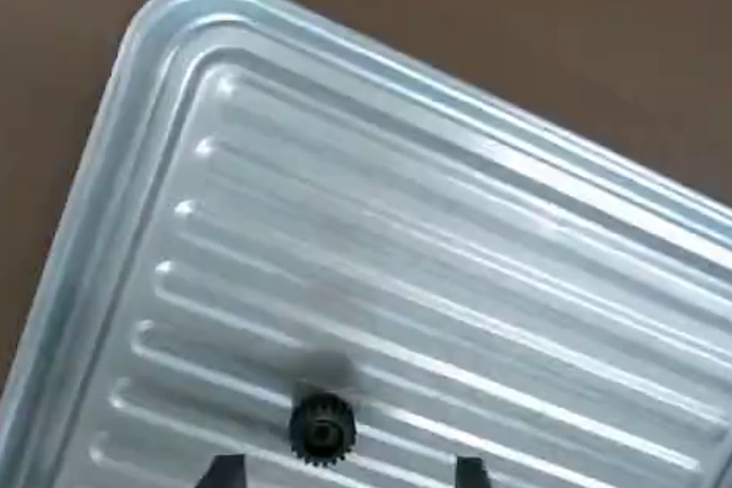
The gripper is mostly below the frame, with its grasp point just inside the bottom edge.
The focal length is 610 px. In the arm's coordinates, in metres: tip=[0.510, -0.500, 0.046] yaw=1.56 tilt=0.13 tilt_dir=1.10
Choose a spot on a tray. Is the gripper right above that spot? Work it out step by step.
Tray: pixel (192, 43)
Going straight down, the gripper lands at: (346, 425)
Gap right in the picture ≈ -0.040 m
Gap up in the picture ≈ 0.115 m
Picture right, in the arm's axes = (cos(yaw), sin(yaw)) = (cos(1.56), sin(1.56)) = (0.011, 1.000)
Picture up, in the arm's axes = (-sin(yaw), cos(yaw)) = (-1.000, 0.011)
Move = gap right × picture right + gap up × picture up = -0.040 × (0.011, 1.000) + 0.115 × (-1.000, 0.011) = (-0.115, -0.039) m
New position = tip + move = (0.510, -0.500) + (-0.115, -0.039) = (0.395, -0.539) m
Distance to move = √((-0.115)² + (-0.039)²) = 0.121 m
Lined up (within 0.02 m)? 0.121 ≥ 0.02, so no
